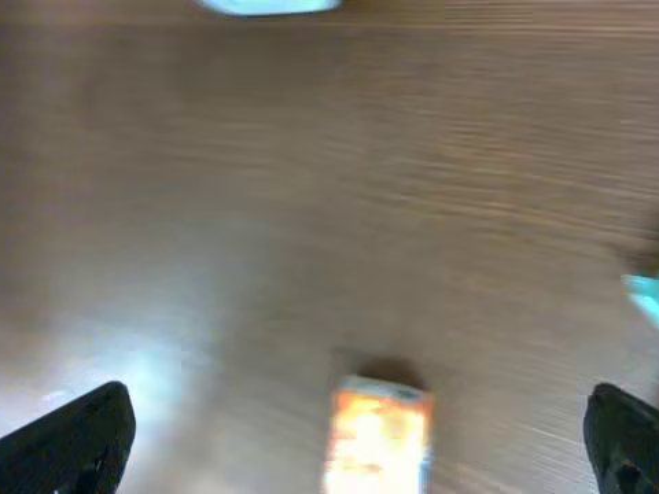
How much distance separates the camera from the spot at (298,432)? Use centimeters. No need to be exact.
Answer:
31
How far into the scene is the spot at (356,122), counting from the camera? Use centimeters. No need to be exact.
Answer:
27
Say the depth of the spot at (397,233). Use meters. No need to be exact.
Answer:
0.26
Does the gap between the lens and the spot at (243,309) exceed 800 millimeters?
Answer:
nope
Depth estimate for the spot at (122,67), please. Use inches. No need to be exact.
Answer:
13
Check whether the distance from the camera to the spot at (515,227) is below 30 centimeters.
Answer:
yep
